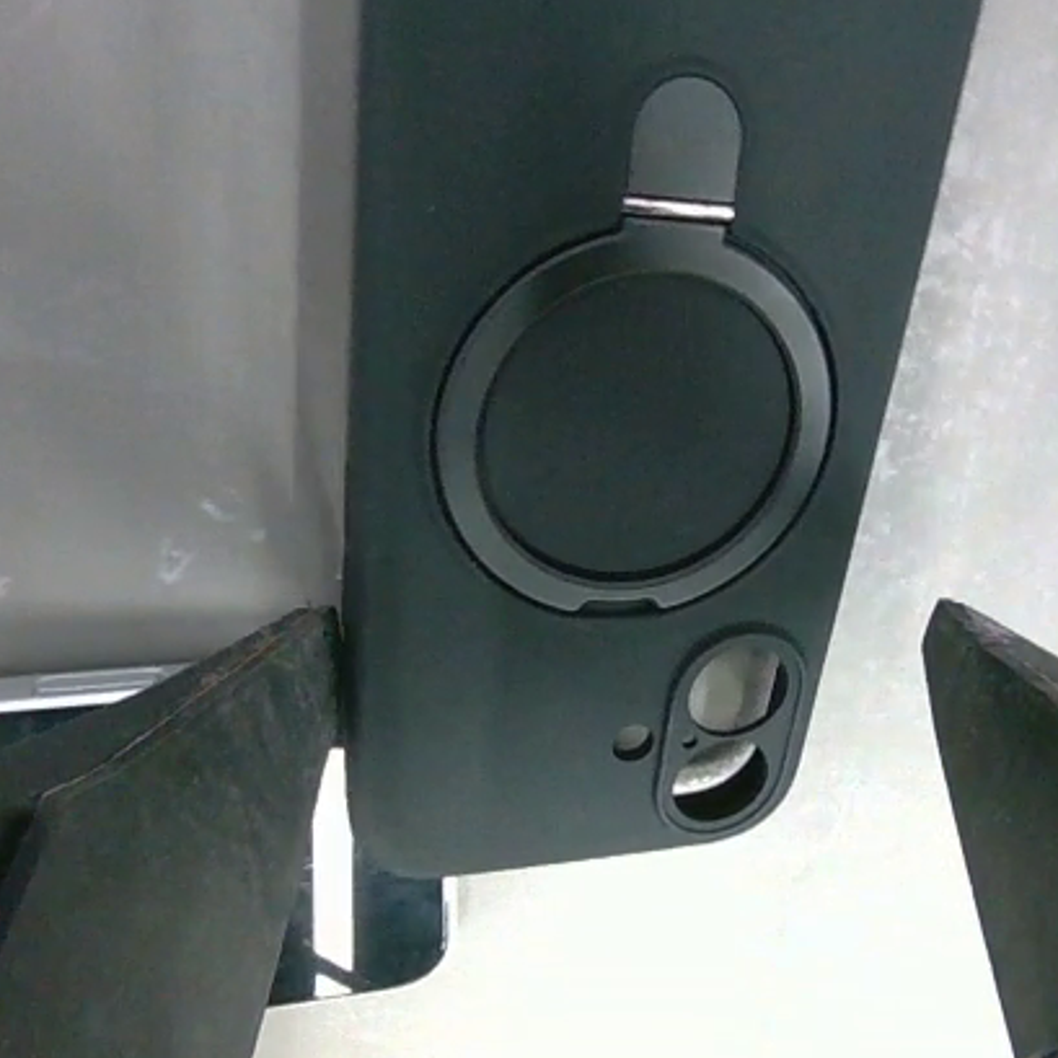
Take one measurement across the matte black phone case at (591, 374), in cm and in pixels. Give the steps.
Physical size ≈ 7.3 cm
Endpoints: (353, 367), (889, 384)
Apparent size = √((889 − 353)² + (384 − 367)²) = 536 px
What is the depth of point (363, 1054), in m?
0.199
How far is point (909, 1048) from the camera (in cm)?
23.6
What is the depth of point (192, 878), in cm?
10.0
